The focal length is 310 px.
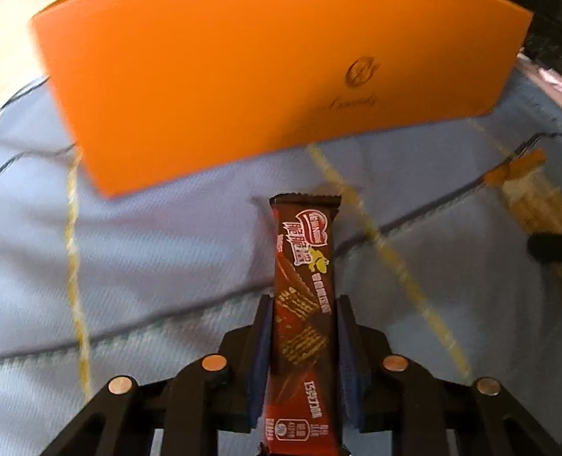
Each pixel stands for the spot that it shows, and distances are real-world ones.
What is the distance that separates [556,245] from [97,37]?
0.813 ft

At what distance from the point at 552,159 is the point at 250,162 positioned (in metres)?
0.266

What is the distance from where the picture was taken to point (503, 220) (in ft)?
0.505

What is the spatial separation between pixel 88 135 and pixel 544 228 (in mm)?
269

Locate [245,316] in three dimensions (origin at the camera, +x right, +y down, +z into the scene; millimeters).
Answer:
(-15, 37, 125)

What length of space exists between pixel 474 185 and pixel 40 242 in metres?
0.273

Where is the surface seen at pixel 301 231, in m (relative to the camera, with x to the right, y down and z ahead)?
(0.009, 0.001, 0.132)

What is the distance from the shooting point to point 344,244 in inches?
5.71

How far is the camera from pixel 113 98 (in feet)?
0.389

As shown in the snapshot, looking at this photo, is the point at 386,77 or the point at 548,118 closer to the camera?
the point at 386,77

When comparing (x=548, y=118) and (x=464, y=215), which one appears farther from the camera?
(x=548, y=118)

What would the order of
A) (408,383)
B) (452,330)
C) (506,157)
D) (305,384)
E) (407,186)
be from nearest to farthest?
(408,383)
(305,384)
(452,330)
(407,186)
(506,157)

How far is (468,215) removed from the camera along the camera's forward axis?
0.155m

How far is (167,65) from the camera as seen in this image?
0.117m

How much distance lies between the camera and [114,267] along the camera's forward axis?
0.450ft

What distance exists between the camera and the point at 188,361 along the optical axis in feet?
0.371

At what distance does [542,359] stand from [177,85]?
22.5cm

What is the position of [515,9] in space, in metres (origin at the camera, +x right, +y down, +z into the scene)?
(0.167, -0.162, 0.131)

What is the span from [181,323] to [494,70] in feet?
0.911

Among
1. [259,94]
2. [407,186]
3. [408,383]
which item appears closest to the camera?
[408,383]

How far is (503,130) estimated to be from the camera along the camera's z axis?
0.211 m

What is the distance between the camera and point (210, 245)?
0.145m
